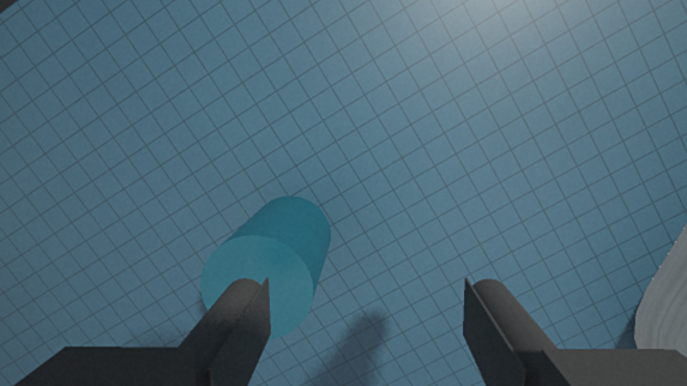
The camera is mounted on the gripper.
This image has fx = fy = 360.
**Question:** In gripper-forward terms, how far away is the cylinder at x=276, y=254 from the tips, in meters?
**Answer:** 0.017 m along the approach axis.

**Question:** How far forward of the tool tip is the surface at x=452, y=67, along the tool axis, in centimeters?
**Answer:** Around 6.5 cm forward.

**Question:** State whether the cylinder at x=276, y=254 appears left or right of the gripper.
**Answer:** From what I can see, left.

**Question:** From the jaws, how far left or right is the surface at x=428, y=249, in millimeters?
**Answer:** 30 mm right to line up with the surface at x=428, y=249.

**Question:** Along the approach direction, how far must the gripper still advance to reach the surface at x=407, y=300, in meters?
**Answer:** Approximately 0.070 m.

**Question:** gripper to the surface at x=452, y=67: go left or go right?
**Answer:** Right, judging by the image.

